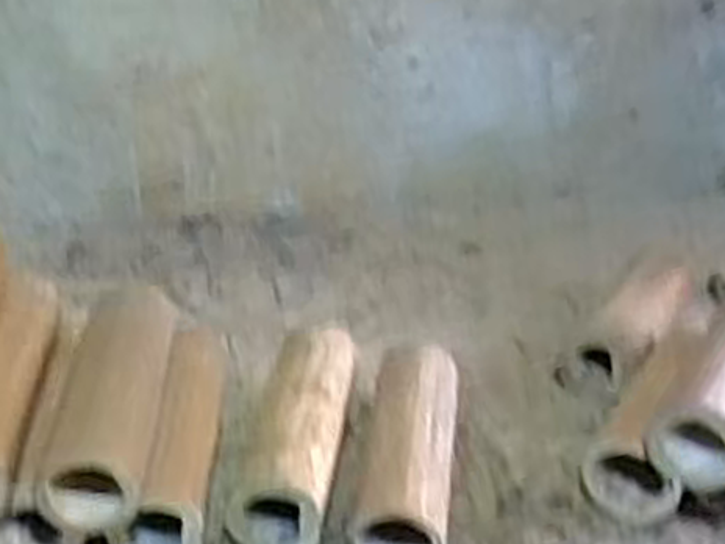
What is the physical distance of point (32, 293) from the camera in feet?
2.522

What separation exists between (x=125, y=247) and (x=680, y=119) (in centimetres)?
54.5

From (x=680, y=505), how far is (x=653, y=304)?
0.639 ft

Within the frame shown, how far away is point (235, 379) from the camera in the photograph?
88.7 centimetres

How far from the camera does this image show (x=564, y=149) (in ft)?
3.892

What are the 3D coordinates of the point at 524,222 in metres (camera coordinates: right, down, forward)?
(0.147, -0.045, 1.149)

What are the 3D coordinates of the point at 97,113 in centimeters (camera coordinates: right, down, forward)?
(-22.6, -13.5, 104.8)

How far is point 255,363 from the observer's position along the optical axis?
2.975ft

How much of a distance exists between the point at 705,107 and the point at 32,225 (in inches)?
25.17

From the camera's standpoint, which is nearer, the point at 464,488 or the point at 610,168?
the point at 464,488

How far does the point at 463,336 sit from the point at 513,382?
69 millimetres

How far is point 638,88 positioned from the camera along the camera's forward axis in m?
1.185

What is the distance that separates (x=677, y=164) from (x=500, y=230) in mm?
223

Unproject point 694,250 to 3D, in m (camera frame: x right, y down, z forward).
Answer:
(0.304, -0.019, 1.162)

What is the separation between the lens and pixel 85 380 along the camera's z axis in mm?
711

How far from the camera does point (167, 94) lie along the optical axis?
3.470 feet

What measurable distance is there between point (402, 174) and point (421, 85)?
0.085m

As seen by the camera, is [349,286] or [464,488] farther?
[349,286]

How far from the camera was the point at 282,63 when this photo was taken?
107.0 centimetres

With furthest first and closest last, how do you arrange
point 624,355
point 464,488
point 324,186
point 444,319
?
point 324,186, point 444,319, point 624,355, point 464,488

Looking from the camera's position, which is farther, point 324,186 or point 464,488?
point 324,186

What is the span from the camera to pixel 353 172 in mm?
1134

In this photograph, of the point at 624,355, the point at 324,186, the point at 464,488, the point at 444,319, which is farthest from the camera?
the point at 324,186
